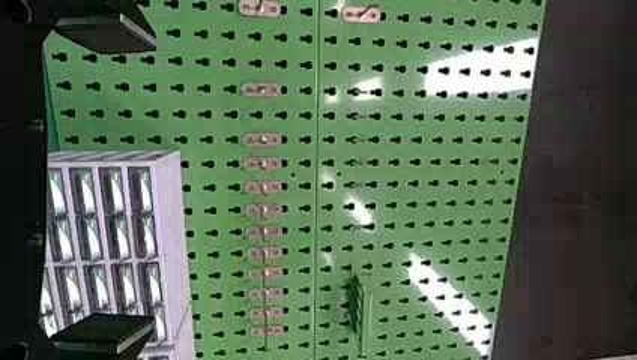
Which is farther from the spot the photo was taken from, the surface at x=271, y=111 or the surface at x=340, y=285? Return JSON.

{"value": "surface at x=340, y=285"}

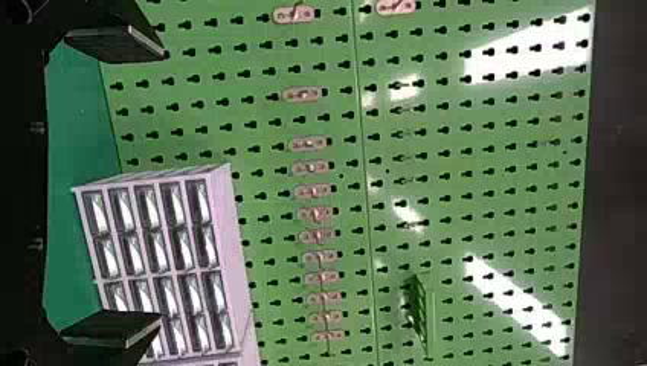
Which is farther from the spot the photo was taken from, the surface at x=212, y=186 or the surface at x=432, y=215? Return JSON.

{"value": "surface at x=432, y=215"}

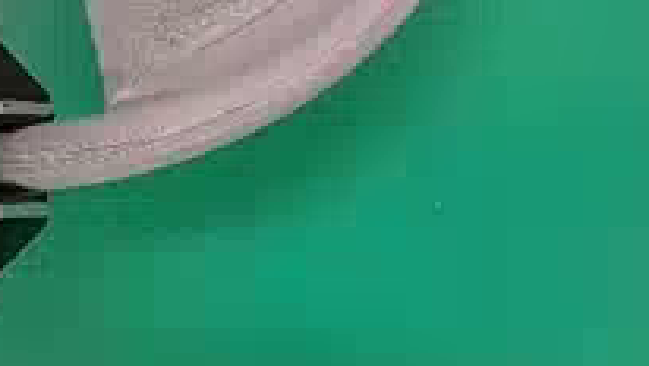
Which is farther from the spot the photo was taken from, the surface at x=631, y=326 or the surface at x=389, y=105? Return JSON.

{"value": "surface at x=631, y=326"}

